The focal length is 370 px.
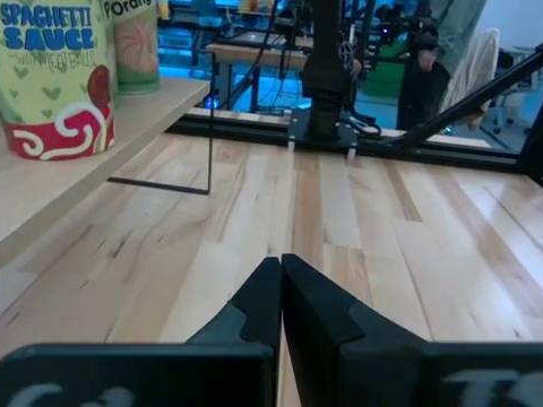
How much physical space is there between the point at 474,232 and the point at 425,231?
0.213ft

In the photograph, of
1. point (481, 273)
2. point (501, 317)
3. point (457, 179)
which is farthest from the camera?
point (457, 179)

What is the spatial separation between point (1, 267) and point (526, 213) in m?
0.620

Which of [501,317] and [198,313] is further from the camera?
[501,317]

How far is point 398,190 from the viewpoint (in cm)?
56.4

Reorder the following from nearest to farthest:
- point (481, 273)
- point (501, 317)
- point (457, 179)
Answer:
1. point (501, 317)
2. point (481, 273)
3. point (457, 179)

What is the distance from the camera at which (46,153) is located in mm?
193

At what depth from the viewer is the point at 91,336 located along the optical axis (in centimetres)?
27.1

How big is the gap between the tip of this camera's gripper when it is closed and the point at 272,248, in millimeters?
292

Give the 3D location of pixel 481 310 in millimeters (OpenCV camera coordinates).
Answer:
(194, 99, 352)

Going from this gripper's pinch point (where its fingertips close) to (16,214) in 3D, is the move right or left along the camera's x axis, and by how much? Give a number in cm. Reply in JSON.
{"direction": "left", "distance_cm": 10.9}

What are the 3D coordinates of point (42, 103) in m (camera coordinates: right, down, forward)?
(-0.119, -0.052, 0.181)

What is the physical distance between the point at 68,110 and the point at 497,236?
1.607 ft

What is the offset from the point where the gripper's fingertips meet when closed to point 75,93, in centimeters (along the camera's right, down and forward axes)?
(-10.6, -7.9, 7.7)

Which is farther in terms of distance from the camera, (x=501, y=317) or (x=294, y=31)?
(x=294, y=31)

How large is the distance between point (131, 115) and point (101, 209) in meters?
0.192

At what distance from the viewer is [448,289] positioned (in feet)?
1.223

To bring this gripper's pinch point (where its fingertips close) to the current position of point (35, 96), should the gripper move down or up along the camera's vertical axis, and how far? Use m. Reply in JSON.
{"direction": "up", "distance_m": 0.075}

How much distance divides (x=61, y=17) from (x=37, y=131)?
0.060 meters

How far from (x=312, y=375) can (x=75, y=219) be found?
40.3cm

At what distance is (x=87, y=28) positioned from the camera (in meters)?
0.179

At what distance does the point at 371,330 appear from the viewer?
63 millimetres

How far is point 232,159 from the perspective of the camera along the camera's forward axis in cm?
60.1

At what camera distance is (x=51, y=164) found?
0.191 m

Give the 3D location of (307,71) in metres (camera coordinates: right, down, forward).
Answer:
(0.056, -0.215, 0.606)

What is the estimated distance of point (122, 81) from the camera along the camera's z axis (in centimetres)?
32.9
